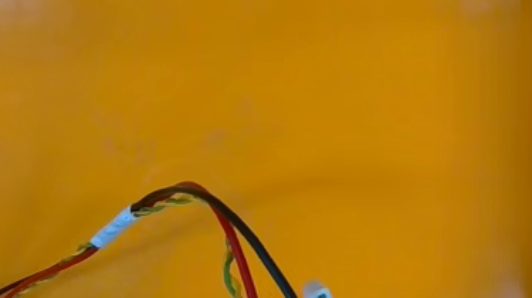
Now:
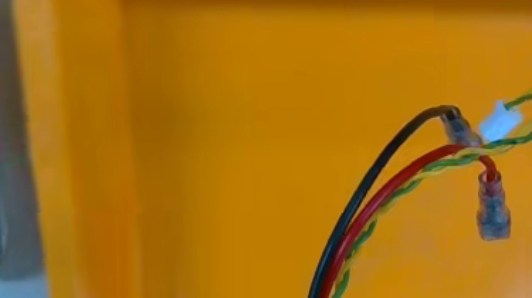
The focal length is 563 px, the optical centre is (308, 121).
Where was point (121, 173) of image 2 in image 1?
out of view
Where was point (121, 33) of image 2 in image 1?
out of view
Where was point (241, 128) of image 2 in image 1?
out of view
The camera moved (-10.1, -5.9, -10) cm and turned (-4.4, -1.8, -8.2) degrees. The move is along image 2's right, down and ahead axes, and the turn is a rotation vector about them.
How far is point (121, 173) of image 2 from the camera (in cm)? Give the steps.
Same point in image 1: out of view, so can't triangulate
Depth by eye ≈ 28.1 cm
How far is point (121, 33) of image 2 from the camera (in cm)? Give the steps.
Same point in image 1: out of view, so can't triangulate
Depth by eye ≈ 27.2 cm
